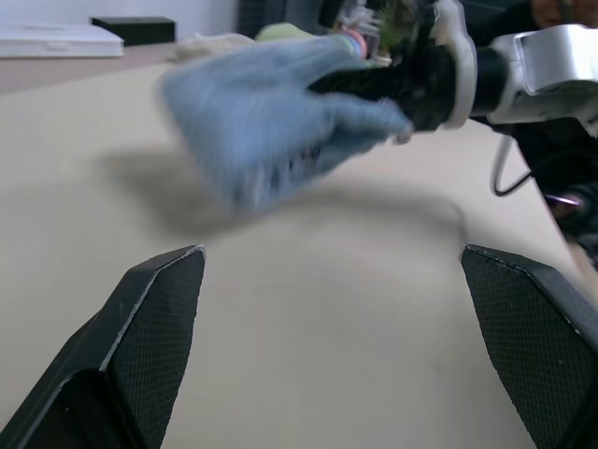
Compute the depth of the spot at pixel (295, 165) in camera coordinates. 24.8cm from the camera.
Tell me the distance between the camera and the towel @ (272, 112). Its depth is about 24.0cm.
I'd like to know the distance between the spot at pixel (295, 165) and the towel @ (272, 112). Roughly 3.7cm.
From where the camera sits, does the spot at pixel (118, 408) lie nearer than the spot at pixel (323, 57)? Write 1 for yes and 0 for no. 1
